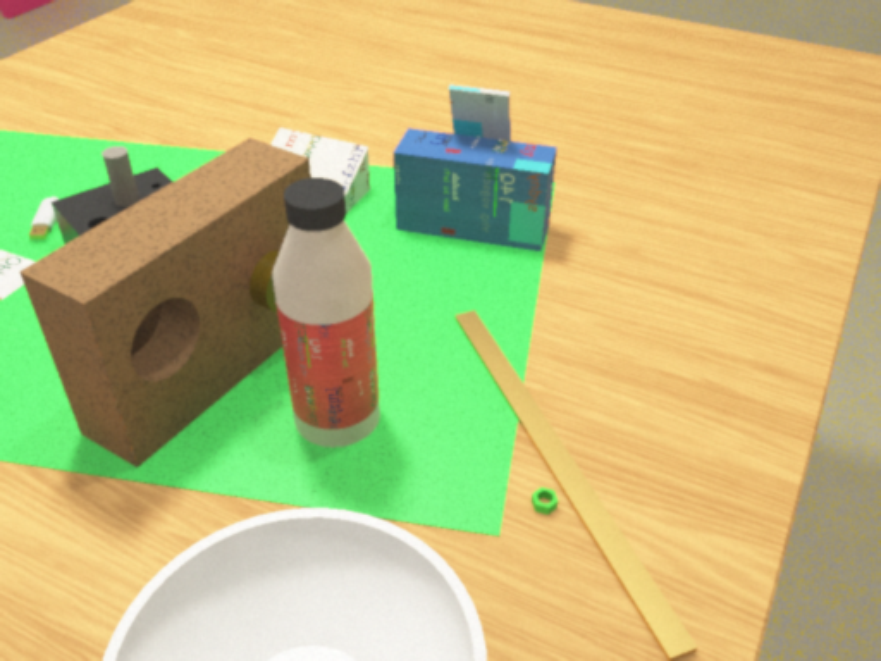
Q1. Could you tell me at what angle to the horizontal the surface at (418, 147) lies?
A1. 1°

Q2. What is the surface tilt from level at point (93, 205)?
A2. 0°

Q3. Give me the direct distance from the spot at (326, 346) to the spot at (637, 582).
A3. 20.0 centimetres

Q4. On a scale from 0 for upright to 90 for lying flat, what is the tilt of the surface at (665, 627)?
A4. 89°

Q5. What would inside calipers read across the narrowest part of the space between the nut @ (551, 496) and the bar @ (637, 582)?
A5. 0.6 centimetres

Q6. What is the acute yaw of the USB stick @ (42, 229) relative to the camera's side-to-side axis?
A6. 84°

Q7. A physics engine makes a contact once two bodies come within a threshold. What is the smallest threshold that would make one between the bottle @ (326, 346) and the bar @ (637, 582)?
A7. 7.5 centimetres

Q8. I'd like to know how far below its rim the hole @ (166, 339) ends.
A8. 3.2 centimetres

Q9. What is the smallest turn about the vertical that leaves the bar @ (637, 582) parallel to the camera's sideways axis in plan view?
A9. 69°

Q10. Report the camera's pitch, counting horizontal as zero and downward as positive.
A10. 40°

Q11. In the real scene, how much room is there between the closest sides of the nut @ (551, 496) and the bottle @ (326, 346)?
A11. 10.4 centimetres

